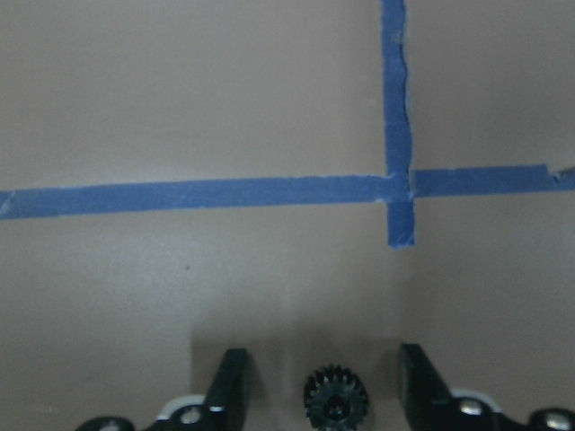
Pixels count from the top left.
the brown paper table at <181, 108> depth	14.7 centimeters
the blue tape crossing at <397, 188> depth value	15.0 centimeters
point <92, 284> camera depth	14.8 centimeters
line length the brown paper table at <181, 108> to the blue tape crossing at <397, 188>	8.2 centimeters
measured depth of point <361, 357>	15.2 centimeters
distance point <466, 74> to point <558, 350>	10.8 centimeters
